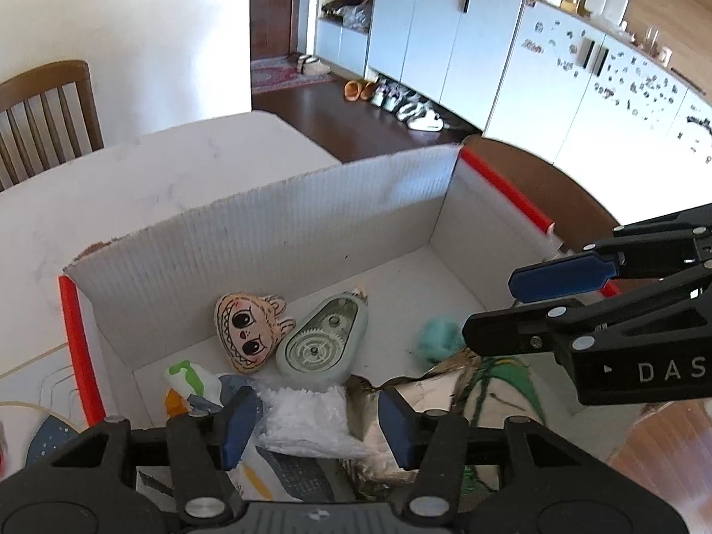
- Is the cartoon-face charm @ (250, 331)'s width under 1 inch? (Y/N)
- N
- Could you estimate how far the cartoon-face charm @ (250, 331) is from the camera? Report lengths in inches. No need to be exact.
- 9 inches
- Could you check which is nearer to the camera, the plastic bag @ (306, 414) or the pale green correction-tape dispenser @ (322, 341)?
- The plastic bag
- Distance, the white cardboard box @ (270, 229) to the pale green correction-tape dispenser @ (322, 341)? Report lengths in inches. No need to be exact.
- 3 inches
